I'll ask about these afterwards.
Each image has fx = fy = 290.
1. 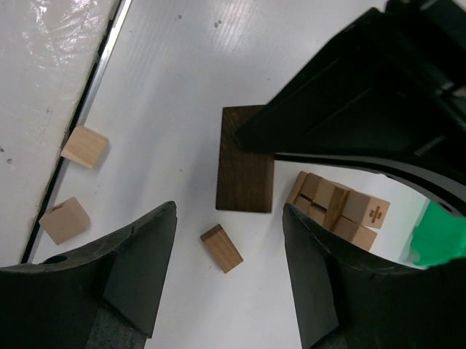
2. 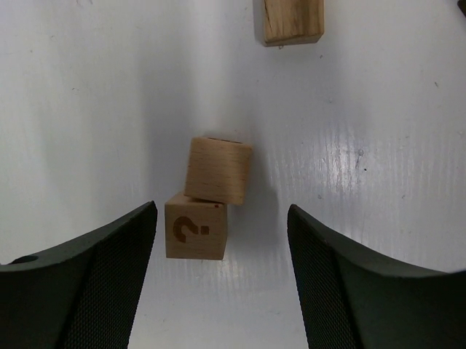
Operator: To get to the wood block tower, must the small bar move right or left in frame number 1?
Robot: Right.
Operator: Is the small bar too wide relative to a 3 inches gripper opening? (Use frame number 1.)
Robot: No.
